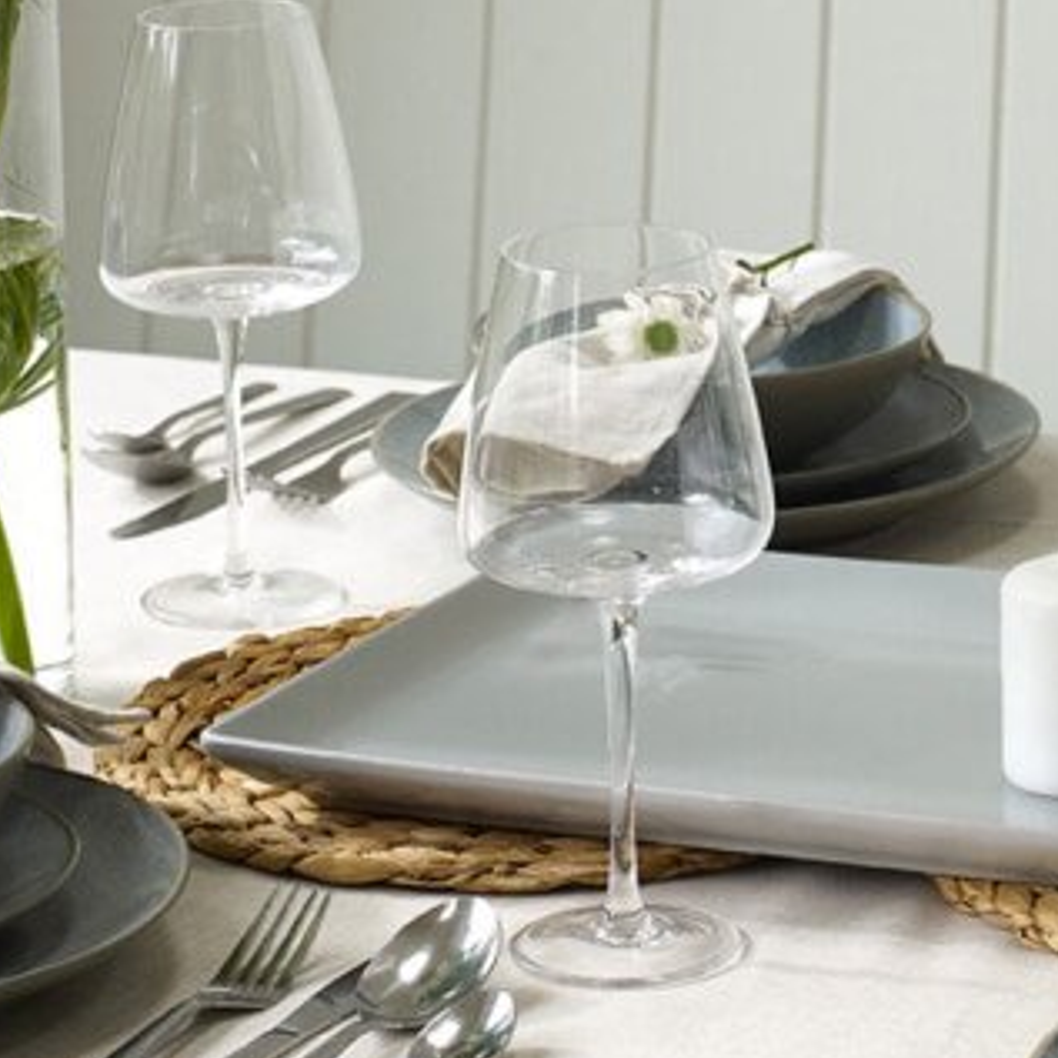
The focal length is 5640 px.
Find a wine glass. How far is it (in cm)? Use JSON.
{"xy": [615, 512], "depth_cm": 171.5}
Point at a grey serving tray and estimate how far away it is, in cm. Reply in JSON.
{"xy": [842, 725], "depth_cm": 191.4}
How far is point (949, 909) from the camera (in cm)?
179.8
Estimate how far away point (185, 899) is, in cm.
181.0
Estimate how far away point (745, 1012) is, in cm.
170.8
